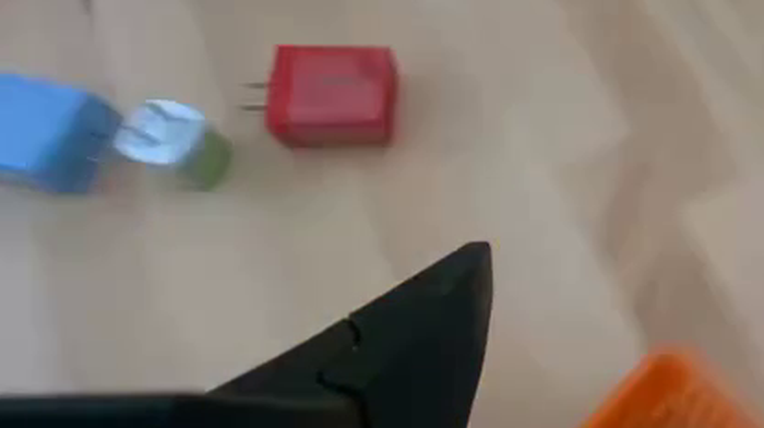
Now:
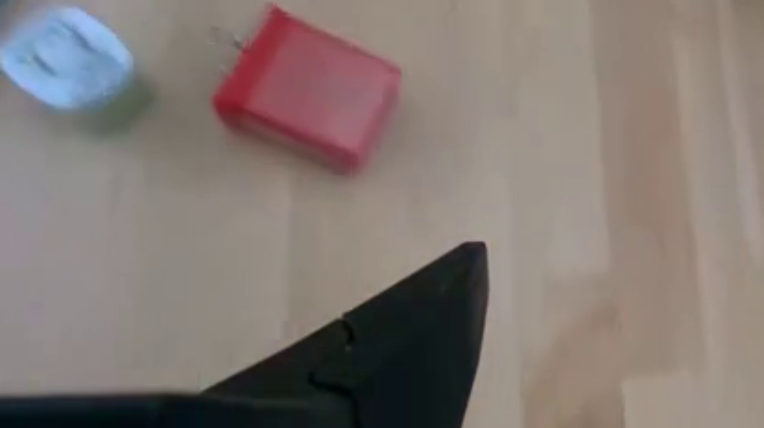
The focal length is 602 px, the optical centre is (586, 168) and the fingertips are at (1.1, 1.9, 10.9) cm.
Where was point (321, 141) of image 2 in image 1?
[350, 122]
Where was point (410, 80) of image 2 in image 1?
[402, 54]
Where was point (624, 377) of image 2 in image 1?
[681, 206]
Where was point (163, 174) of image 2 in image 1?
[261, 198]
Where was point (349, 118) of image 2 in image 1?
[365, 98]
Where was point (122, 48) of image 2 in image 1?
[195, 112]
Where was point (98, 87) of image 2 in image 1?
[188, 141]
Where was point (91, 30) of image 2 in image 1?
[170, 107]
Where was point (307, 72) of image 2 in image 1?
[319, 80]
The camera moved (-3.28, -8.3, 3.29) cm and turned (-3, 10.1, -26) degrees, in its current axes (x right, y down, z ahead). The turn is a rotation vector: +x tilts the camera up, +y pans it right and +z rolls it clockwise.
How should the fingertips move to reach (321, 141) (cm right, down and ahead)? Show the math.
Match in image 1: (350, 122)
Lens distortion: small
Without the rotation = (350, 122) rotated by (3, -10.1, 26) degrees = (275, -48)
Parallax in y = -48 − 141 = -189 px
Pixels from centre = -48 − 168 = -216 px
Depth = (focal length × move down − pixels from centre × move ahead) / parallax = (602 × (-8.3) − (-216) × 3.29) / (-189) = (-4996.6 − (-710.64)) / (-189) = -4285.96 / (-189) = 22.7 cm
Right of the camera = (x − centre x) × depth / focal length = (321 − 586) × 22.7 / 602 = -10.0 cm
Down from the camera = (y − centre y) × depth / focal length = (141 − 168) × 22.7 / 602 = -1.0 cm
Offset = (right, down, depth) − fingertips = (-10.0, -1.0, 22.7) − (1.1, 1.9, 10.9) = (-11.1, -2.9, 11.8) cm
Between the fingers? no
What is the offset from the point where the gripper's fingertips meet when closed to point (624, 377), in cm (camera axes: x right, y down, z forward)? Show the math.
Match in image 1: (681, 206)
Lens distortion: small
Without the rotation = (681, 206) rotated by (3, -10.1, 26) degrees = (559, 189)
Parallax in y = 189 − 377 = -188 px
Pixels from centre = 189 − 168 = 21 px
Depth = (focal length × move down − pixels from centre × move ahead) / parallax = (602 × (-8.3) − 21 × 3.29) / (-188) = (-4996.6 − 69.09) / (-188) = -5065.69 / (-188) = 26.9 cm
Right of the camera = (x − centre x) × depth / focal length = (624 − 586) × 26.9 / 602 = 1.7 cm
Down from the camera = (y − centre y) × depth / focal length = (377 − 168) × 26.9 / 602 = 9.3 cm
Offset = (right, down, depth) − fingertips = (1.7, 9.3, 26.9) − (1.1, 1.9, 10.9) = (0.6, 7.4, 16.0) cm
Between the fingers? no
